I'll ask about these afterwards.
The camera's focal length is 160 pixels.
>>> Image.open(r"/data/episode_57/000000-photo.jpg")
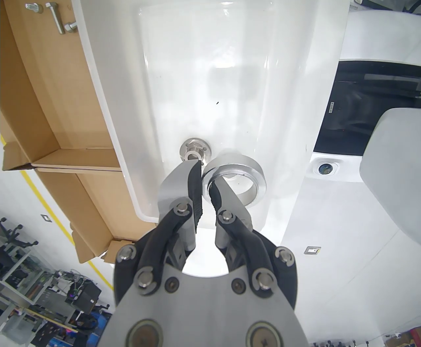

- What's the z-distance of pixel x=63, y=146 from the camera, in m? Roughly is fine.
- about 0.3 metres
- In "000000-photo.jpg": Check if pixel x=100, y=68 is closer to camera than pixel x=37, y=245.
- yes
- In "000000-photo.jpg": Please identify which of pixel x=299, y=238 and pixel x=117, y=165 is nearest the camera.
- pixel x=117, y=165
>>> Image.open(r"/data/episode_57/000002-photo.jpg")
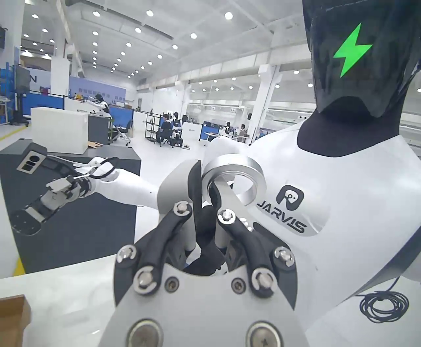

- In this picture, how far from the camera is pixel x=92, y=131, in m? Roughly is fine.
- about 2.8 metres
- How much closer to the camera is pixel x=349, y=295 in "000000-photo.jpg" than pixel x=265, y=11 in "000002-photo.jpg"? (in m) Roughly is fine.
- 1.9 metres
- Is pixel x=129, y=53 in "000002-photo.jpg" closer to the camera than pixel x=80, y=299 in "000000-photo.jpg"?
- no
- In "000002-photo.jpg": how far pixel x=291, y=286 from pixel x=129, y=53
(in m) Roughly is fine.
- about 8.8 metres
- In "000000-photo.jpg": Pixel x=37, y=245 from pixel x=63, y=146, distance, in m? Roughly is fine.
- about 3.5 metres
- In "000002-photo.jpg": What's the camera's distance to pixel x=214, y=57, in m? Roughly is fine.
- about 6.2 metres
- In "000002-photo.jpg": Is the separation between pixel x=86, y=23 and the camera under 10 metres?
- yes
